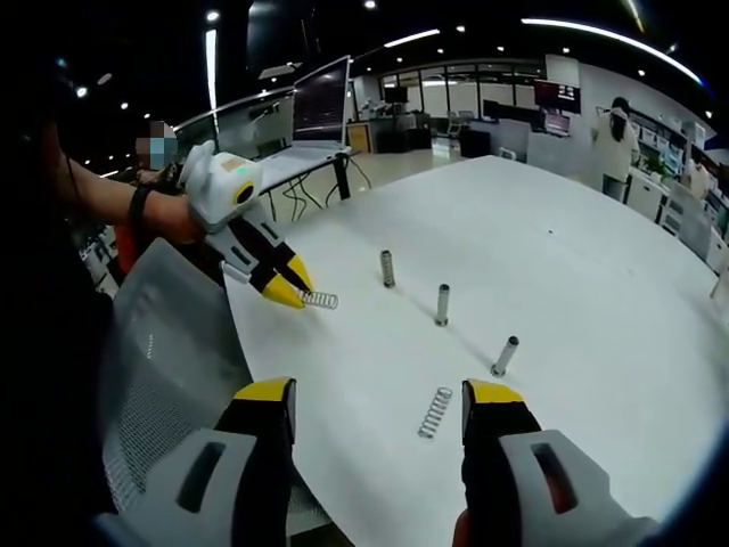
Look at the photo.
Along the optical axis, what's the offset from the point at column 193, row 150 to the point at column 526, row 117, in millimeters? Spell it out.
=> three thousand one hundred thirty-nine millimetres
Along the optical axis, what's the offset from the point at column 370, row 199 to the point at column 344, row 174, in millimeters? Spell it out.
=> one hundred nineteen millimetres
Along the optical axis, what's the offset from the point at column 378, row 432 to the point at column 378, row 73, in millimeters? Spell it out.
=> four thousand one hundred twenty-four millimetres
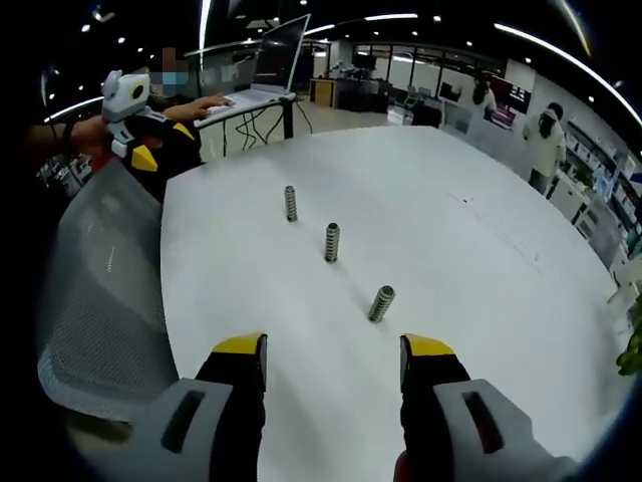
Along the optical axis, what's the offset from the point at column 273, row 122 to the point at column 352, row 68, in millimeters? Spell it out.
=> five hundred thirty-eight millimetres
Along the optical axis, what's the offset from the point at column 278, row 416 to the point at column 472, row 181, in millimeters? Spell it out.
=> three hundred forty-four millimetres
